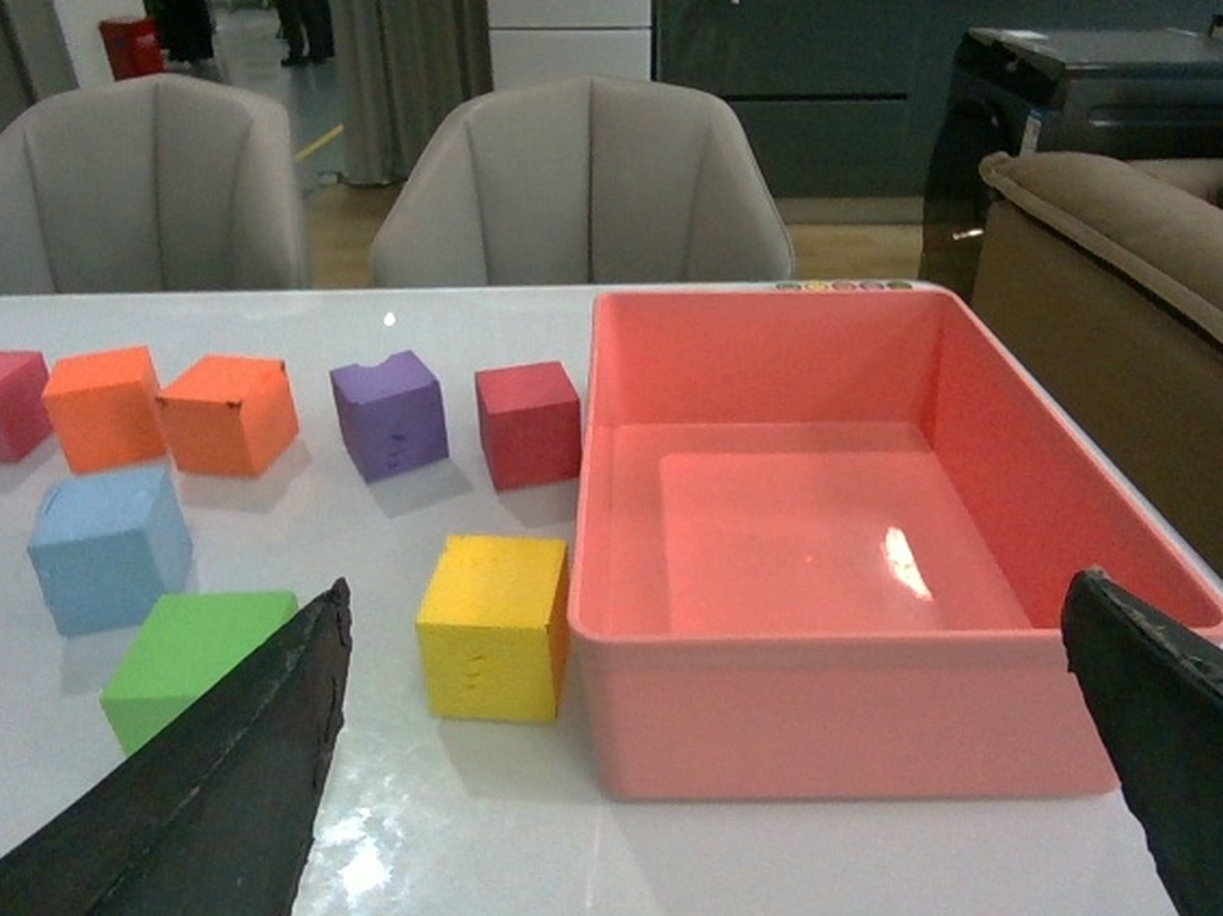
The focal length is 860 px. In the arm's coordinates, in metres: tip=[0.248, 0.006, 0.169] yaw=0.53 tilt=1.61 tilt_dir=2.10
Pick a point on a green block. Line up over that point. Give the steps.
Green block: pixel (195, 636)
Going straight down, the gripper lands: below the image
Gap right in the image ≈ -0.191 m
Gap up in the image ≈ 0.202 m
Image right, in the arm's axes = (cos(yaw), sin(yaw)) = (cos(0.53), sin(0.53)) = (0.863, 0.506)
Image up, in the arm's axes = (-sin(yaw), cos(yaw)) = (-0.506, 0.863)
Move = gap right × image right + gap up × image up = -0.191 × (0.863, 0.506) + 0.202 × (-0.506, 0.863) = (-0.267, 0.078) m
New position = tip + move = (0.248, 0.006) + (-0.267, 0.078) = (-0.019, 0.084) m
Length of the move = √((-0.267)² + 0.078²) = 0.278 m
Lined up to begin with (within 0.02 m)? 0.278 ≥ 0.02, so no
